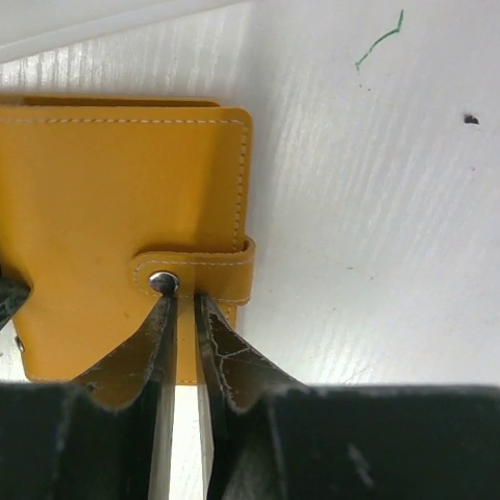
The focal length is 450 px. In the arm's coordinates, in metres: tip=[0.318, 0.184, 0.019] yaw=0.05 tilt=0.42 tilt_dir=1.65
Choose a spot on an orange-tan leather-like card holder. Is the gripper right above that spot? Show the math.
Orange-tan leather-like card holder: at (116, 172)
Where the gripper would land: (184, 298)
Error right in the picture ~ -0.020 m
Error up in the picture ~ 0.044 m
Picture right, in the arm's axes = (cos(yaw), sin(yaw)) = (cos(0.05), sin(0.05)) = (0.999, 0.050)
Picture up, in the arm's axes = (-sin(yaw), cos(yaw)) = (-0.050, 0.999)
Move = error right * picture right + error up * picture up = -0.020 * (0.999, 0.050) + 0.044 * (-0.050, 0.999) = (-0.022, 0.043) m
Target = tip + move = (0.318, 0.184) + (-0.022, 0.043) = (0.296, 0.227) m
Length of the move = sqrt((-0.022)**2 + 0.043**2) = 0.048 m
Lined up (within 0.02 m)? 0.048 >= 0.02, so no
